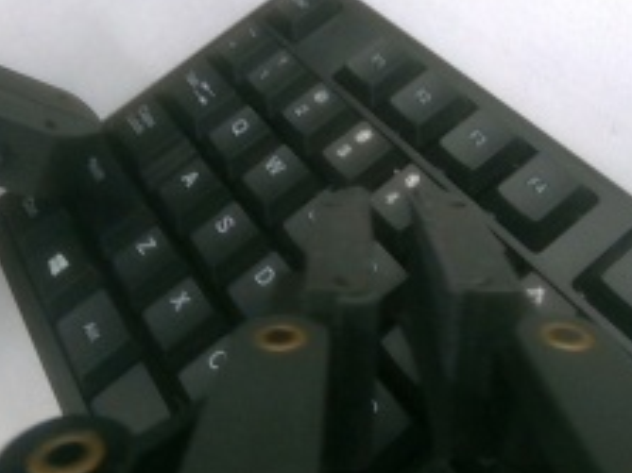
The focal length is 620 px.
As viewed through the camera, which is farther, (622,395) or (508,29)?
(508,29)

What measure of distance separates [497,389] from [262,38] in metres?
0.135

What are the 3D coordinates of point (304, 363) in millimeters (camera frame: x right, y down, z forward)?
(-1, 13, 66)

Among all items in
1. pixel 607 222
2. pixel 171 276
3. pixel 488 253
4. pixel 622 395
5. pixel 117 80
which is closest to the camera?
pixel 622 395

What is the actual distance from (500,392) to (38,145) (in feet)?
0.427

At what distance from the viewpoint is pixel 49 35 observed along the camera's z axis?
24.2 cm

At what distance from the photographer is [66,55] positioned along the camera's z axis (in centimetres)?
23.4

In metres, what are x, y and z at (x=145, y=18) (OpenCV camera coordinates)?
(-0.065, -0.084, 0.234)

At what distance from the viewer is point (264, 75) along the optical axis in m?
0.172

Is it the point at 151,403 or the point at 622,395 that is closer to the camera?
the point at 622,395

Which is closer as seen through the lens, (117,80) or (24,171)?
(24,171)

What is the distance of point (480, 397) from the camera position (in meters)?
0.078

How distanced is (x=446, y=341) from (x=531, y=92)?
0.388 ft

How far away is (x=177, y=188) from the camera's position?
161mm

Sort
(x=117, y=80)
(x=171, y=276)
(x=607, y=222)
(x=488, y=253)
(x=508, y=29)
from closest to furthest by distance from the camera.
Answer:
(x=488, y=253) → (x=607, y=222) → (x=171, y=276) → (x=508, y=29) → (x=117, y=80)

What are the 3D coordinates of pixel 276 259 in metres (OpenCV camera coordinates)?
(-0.009, 0.005, 0.143)

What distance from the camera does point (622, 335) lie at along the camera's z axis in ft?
0.383

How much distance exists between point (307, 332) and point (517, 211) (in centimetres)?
7.7

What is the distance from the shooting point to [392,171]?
0.480ft

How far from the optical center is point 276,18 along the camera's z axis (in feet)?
0.605

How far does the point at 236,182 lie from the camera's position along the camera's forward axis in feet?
0.524

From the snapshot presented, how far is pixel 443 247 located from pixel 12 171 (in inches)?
4.87

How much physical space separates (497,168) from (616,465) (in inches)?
3.86
